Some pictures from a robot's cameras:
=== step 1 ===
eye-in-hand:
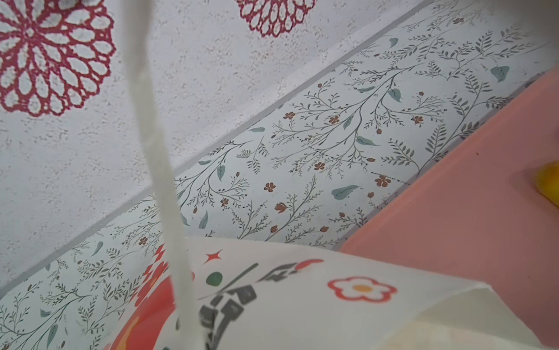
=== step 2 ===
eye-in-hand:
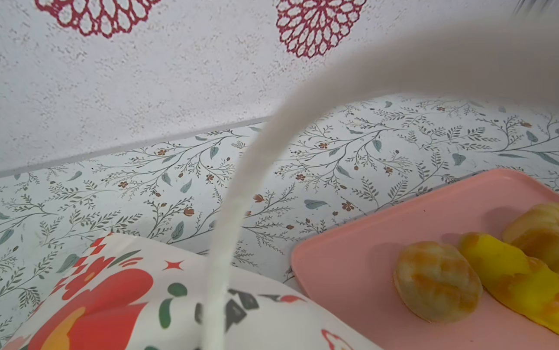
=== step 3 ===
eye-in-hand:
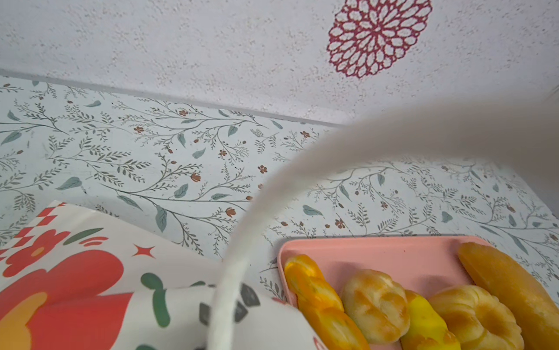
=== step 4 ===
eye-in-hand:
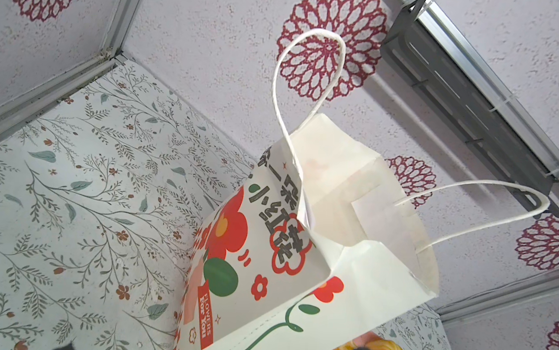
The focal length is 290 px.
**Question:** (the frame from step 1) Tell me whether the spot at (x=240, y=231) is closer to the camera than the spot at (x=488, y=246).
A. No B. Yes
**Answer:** A.

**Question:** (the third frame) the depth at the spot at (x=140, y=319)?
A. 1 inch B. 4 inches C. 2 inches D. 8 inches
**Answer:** B.

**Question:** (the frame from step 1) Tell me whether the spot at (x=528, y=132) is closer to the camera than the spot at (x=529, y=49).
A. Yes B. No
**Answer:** A.

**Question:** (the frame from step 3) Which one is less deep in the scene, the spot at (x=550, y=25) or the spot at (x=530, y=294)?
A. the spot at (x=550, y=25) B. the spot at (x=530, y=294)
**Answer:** B.

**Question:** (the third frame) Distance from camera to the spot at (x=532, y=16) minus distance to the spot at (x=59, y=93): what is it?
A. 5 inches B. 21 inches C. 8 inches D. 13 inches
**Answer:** C.

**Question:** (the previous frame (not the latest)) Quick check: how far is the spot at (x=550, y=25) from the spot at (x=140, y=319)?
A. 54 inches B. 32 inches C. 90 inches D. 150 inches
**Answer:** B.

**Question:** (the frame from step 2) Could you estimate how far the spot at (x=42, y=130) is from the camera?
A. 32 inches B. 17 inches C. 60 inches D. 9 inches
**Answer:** B.

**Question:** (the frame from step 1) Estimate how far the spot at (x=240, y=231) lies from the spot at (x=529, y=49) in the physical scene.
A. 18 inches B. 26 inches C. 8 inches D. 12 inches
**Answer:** A.

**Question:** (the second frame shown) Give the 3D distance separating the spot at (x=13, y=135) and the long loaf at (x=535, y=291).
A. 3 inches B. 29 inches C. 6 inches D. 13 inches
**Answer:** B.

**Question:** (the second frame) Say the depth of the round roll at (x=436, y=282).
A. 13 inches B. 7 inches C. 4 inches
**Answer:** A.

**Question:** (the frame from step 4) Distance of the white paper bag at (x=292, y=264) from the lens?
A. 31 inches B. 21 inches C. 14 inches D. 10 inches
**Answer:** D.

